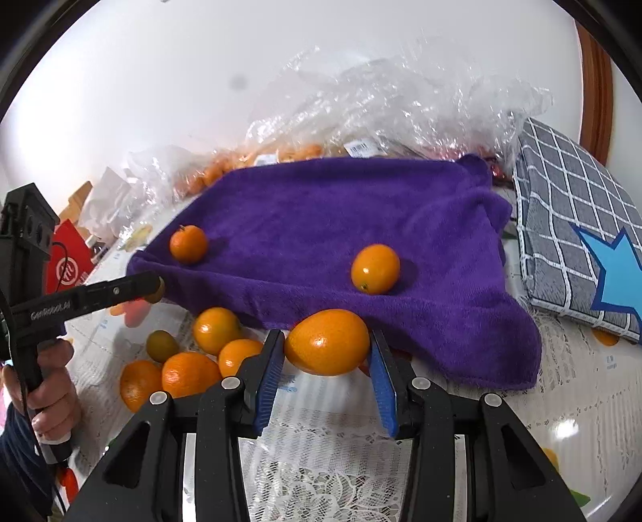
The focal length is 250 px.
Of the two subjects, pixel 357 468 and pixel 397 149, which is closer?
pixel 357 468

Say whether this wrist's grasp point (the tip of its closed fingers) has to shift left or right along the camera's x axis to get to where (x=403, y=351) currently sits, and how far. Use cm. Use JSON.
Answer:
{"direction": "right", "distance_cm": 4.6}

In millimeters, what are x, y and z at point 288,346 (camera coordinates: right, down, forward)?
(-17, 35, 112)

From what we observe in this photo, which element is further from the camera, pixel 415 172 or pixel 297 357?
pixel 415 172

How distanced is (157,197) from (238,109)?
0.776 feet

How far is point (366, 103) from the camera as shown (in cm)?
31.3

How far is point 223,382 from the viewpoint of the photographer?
76mm

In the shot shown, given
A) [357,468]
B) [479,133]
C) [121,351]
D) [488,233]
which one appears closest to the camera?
[357,468]

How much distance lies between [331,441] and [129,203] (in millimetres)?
470

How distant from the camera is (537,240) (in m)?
0.15

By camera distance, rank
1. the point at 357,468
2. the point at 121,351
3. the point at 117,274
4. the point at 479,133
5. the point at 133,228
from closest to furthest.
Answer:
the point at 357,468
the point at 121,351
the point at 479,133
the point at 117,274
the point at 133,228

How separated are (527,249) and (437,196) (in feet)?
0.35

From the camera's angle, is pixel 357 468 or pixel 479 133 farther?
pixel 479 133

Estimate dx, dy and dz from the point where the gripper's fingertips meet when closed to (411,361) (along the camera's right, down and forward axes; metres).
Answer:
(0.051, 0.017, 0.007)

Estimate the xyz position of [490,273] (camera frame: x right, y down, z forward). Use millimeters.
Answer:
(102, 0, 128)

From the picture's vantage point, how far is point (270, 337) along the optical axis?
110mm

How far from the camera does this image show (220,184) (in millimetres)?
322

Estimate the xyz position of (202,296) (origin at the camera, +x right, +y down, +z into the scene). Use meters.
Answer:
(-0.096, 0.018, 0.175)

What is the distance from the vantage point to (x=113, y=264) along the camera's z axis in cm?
30.1

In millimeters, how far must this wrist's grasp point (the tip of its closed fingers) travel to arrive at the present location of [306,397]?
39

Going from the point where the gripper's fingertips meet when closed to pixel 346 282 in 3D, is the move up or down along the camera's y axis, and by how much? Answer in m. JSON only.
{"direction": "up", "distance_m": 0.029}

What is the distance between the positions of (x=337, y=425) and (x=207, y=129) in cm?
58.4

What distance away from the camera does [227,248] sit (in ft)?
0.81

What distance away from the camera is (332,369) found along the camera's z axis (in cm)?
10.3

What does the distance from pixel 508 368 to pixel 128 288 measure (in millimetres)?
253

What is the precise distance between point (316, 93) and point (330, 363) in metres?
0.42

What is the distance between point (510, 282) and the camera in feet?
0.52
